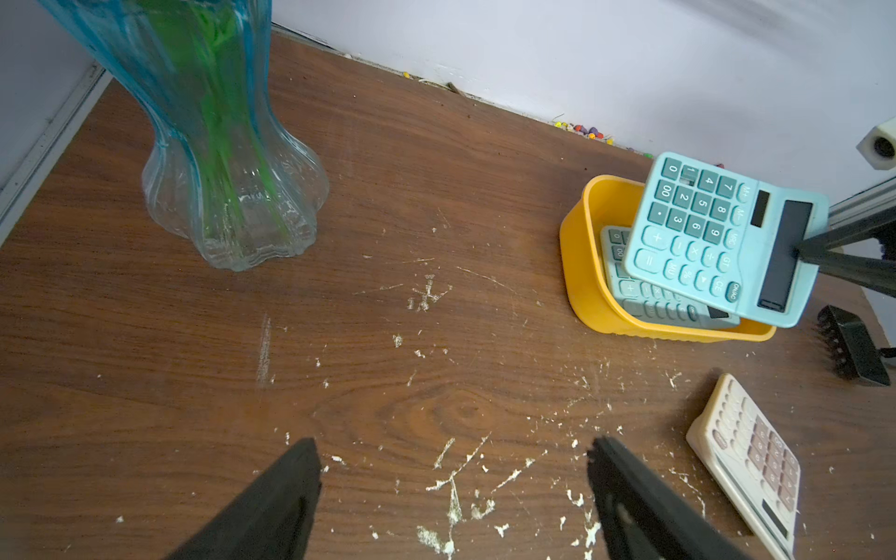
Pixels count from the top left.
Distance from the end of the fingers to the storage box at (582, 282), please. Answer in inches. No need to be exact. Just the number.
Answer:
10
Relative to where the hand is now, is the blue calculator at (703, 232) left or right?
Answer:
right
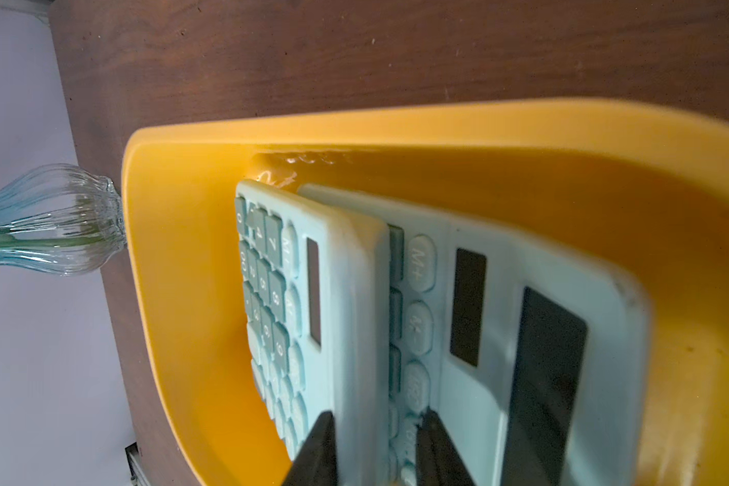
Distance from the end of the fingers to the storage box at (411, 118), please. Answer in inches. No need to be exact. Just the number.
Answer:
3
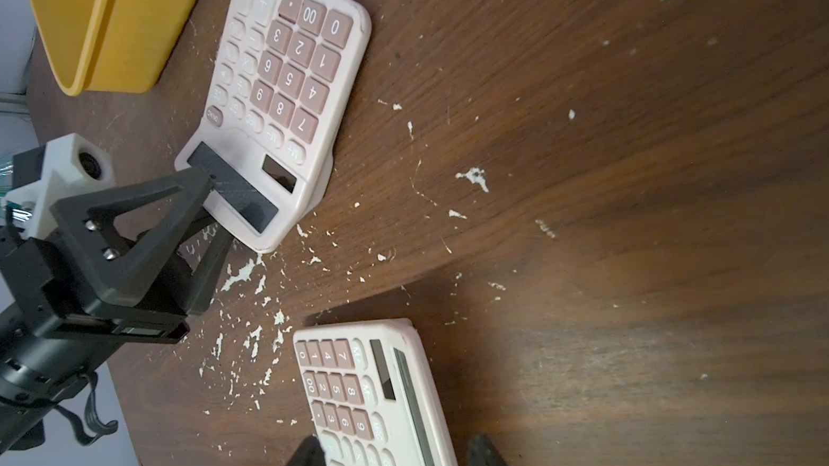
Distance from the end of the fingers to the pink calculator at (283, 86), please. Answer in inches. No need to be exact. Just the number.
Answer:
8
